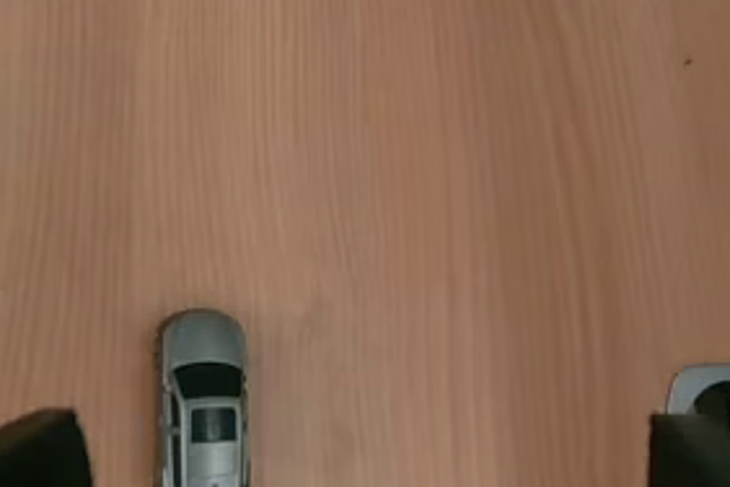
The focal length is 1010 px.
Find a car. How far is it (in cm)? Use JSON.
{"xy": [203, 345], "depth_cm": 31.1}
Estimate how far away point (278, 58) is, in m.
0.370
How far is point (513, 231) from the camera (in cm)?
39.5
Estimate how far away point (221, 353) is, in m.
0.311
